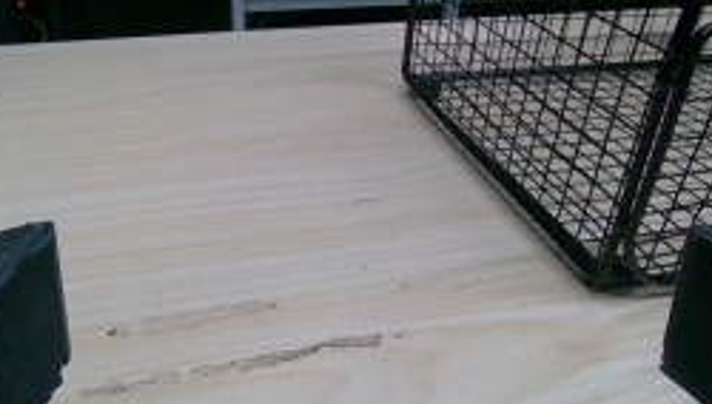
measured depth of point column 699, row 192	30.5 cm
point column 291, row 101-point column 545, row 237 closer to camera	point column 545, row 237
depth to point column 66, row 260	24.1 cm
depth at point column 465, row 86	39.6 cm
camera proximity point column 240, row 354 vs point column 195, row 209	point column 240, row 354
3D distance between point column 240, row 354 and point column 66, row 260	9.2 cm
